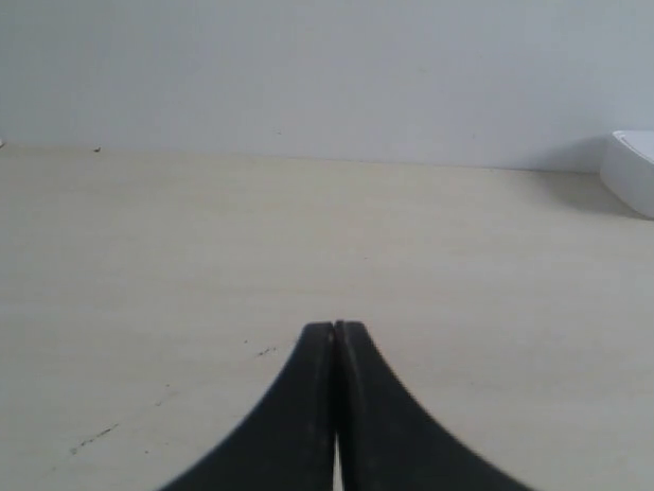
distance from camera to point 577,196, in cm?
Approx. 64.7 cm.
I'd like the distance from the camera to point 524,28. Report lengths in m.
Approx. 0.607 m.
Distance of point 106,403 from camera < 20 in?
Yes.
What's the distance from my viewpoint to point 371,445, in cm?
Approx. 7.1 cm.
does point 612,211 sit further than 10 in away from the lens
Yes.
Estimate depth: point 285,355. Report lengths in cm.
Approx. 39.1 cm.
